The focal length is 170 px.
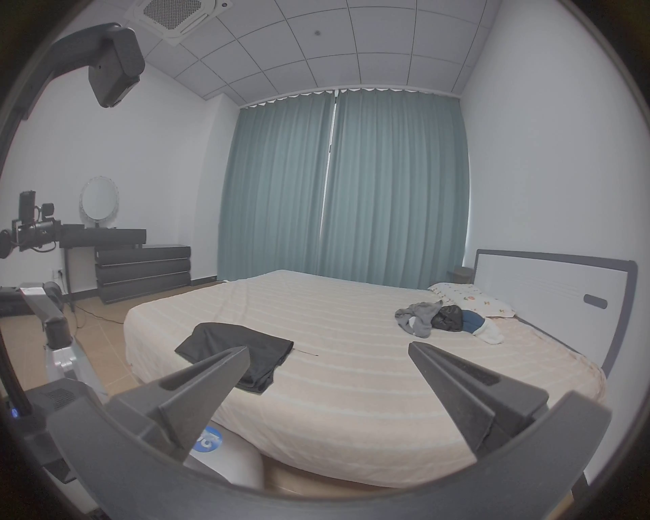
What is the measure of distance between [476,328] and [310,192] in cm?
201.2

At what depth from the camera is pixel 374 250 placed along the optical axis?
6.264 ft

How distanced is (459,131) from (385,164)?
109.5 centimetres

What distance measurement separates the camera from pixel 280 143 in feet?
6.839

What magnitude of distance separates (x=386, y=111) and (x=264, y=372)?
2678mm

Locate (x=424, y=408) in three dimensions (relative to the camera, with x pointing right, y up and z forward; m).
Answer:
(0.232, -0.343, 0.300)

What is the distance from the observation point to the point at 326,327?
0.704 meters

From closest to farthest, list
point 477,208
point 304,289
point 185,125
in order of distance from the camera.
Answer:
point 304,289 → point 477,208 → point 185,125

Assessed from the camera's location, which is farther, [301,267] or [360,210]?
[301,267]

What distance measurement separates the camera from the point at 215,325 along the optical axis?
1.755 feet

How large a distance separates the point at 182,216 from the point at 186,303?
2.073m

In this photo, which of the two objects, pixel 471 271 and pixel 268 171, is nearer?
pixel 471 271

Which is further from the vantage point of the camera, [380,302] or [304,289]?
[304,289]

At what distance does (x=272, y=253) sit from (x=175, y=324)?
1754 millimetres

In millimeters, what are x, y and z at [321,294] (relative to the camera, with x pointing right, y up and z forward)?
(-25, -220, 1160)

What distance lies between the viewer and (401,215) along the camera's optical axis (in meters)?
1.803

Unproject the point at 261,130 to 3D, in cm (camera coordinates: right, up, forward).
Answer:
(-94.2, 192.0, 214.6)

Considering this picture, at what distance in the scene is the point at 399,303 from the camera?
1.088 meters

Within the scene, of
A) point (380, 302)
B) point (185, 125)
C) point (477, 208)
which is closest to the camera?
point (380, 302)

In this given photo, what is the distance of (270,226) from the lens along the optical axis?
7.209 feet

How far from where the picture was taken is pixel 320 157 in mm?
1964

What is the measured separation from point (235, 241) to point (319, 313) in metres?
2.049

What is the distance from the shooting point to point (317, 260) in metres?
2.077
